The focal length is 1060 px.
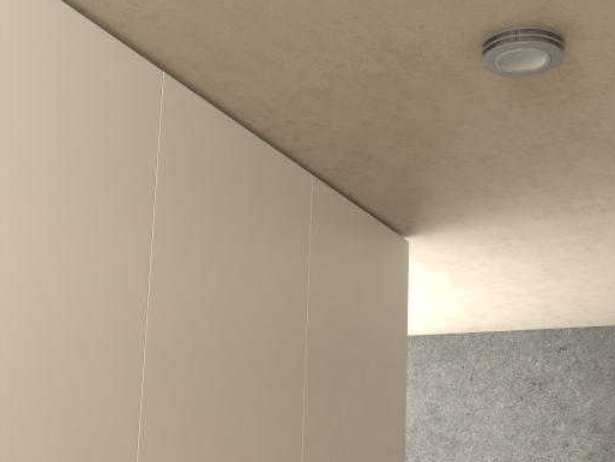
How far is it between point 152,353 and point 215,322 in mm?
288

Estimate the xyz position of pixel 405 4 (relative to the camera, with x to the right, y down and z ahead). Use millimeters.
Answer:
(198, -461, 2239)

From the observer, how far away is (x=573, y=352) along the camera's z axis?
17.5 ft

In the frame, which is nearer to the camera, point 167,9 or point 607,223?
point 167,9

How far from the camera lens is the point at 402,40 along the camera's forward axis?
7.86 ft

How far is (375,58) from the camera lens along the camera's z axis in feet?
8.15

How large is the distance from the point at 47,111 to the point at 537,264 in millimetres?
2551

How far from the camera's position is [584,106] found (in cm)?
272

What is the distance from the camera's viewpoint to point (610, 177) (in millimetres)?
3221

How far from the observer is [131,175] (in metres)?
2.37

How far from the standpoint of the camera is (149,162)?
2445mm

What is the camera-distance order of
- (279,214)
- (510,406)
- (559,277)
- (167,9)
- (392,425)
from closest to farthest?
(167,9) < (279,214) < (392,425) < (559,277) < (510,406)

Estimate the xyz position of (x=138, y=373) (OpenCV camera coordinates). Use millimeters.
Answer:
(-374, 315, 2320)

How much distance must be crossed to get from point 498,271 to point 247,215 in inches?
70.3

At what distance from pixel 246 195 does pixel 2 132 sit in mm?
939

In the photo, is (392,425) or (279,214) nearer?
(279,214)

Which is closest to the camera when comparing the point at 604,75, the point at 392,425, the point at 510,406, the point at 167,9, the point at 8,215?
the point at 8,215

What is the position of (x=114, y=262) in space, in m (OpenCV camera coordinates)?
(-0.42, 0.07, 2.28)

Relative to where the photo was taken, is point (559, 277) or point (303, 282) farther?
point (559, 277)

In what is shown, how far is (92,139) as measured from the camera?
226 centimetres

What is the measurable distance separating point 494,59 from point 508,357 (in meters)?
3.31

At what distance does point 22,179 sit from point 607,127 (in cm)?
157

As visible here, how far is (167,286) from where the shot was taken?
2459 mm
